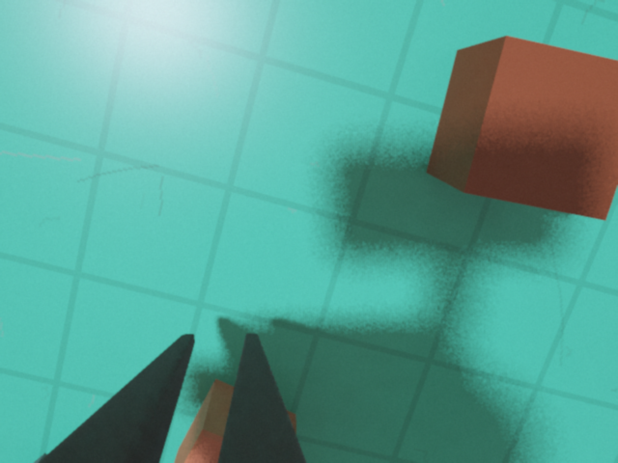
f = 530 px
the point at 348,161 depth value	17.3 cm.
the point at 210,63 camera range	16.4 cm.
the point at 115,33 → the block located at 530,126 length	12.1 cm.
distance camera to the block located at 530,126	13.3 cm.
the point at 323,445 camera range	19.7 cm.
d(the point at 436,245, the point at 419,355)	4.1 cm.
